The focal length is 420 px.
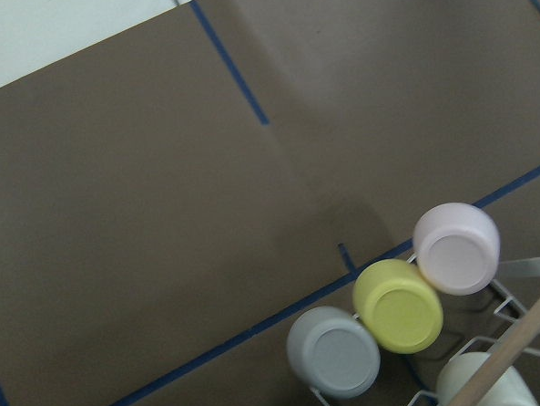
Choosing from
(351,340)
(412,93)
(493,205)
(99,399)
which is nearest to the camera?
(351,340)

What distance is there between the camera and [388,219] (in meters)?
0.505

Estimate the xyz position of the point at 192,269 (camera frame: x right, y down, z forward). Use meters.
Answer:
(-0.089, 0.076, 0.487)

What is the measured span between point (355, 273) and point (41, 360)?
14.23 inches

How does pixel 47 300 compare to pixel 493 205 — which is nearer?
pixel 47 300

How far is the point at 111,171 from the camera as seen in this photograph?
513mm

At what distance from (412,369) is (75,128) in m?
0.487

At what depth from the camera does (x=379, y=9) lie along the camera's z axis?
574 millimetres

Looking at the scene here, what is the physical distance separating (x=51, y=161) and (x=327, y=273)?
14.00 inches

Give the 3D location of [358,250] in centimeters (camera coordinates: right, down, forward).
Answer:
(10.4, 5.6, 49.6)

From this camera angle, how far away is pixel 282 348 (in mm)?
467

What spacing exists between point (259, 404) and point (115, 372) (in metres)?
0.161

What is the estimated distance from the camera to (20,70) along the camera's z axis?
58.3cm

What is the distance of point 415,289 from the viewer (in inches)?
13.83

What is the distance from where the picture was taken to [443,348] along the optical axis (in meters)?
0.470

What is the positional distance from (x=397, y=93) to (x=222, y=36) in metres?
0.239

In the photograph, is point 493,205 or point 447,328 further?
point 493,205

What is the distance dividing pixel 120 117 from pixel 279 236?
24.7 centimetres

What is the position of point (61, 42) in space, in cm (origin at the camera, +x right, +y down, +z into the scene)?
(-29.1, -22.3, 59.6)

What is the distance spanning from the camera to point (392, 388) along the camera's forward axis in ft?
1.505

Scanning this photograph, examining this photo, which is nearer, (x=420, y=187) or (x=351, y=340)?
(x=351, y=340)

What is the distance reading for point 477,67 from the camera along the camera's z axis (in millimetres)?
555

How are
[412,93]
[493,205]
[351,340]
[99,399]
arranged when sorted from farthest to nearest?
[412,93] > [493,205] > [99,399] > [351,340]
